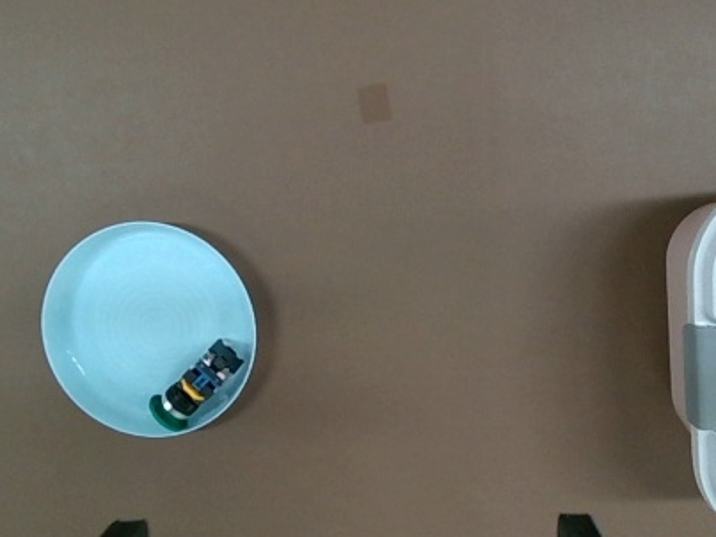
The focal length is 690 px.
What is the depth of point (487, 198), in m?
0.564
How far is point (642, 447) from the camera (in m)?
0.582
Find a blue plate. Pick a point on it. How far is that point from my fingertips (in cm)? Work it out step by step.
Where the fingertips would meet: pixel (358, 529), depth ≈ 16.4 cm
Blue plate: pixel (141, 296), depth ≈ 59.0 cm
Ahead = object depth − fingertip depth = 59.0 − 16.4 = 42.6 cm
Right of the fingertips ≈ -21.3 cm
Down from the fingertips ≈ -3.9 cm
Straight-line distance = √(ahead² + right² + down²) = √(42.6² + (-21.3)² + (-3.9)²) = 47.8 cm
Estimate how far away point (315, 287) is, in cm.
58.2
